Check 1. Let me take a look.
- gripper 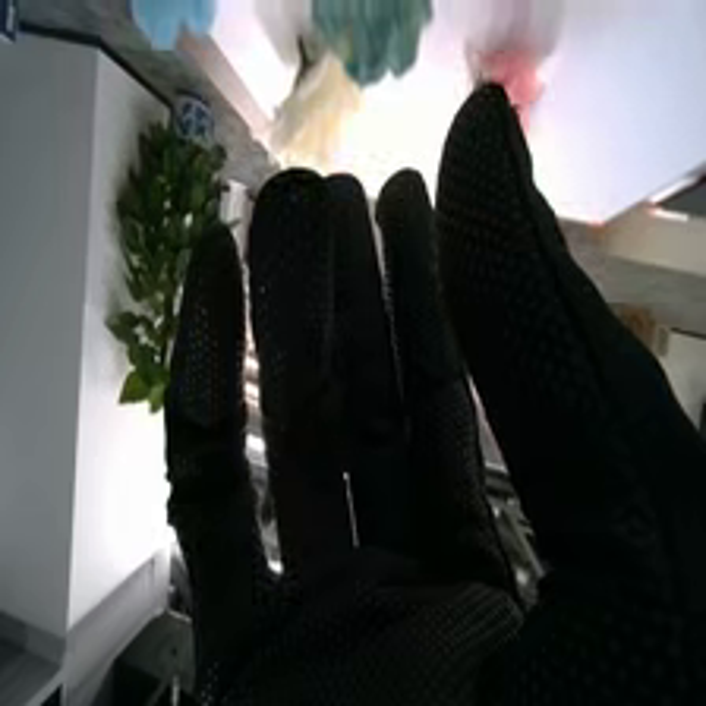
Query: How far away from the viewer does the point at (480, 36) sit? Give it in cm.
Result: About 18.2 centimetres
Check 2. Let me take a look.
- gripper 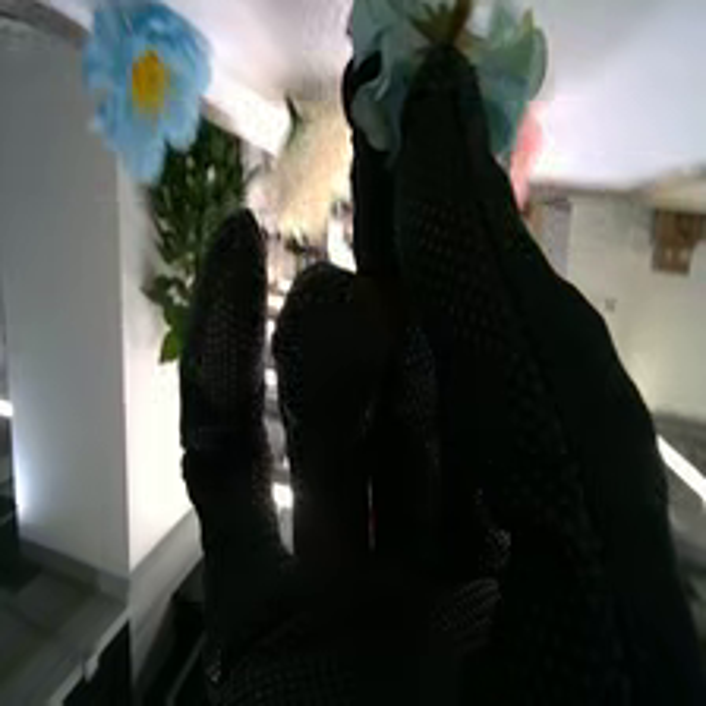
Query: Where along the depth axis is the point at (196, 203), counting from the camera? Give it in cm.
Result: About 262.2 centimetres
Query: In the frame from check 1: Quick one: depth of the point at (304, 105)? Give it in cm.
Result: About 20.4 centimetres
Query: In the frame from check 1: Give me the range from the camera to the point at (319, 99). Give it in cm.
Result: About 20.1 centimetres
